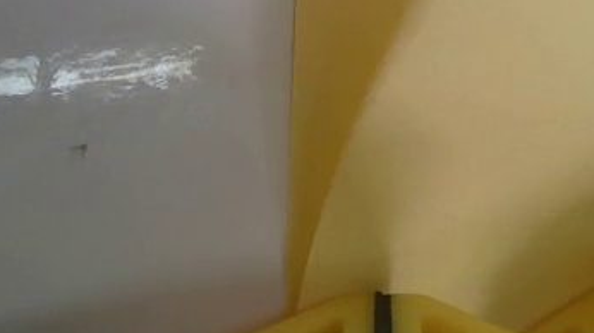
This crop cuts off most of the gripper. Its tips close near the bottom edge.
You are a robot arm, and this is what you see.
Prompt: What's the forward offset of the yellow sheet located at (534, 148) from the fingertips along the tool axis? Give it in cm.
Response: ~2.9 cm

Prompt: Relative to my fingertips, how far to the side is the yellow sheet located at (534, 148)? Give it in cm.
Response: right by 2.6 cm

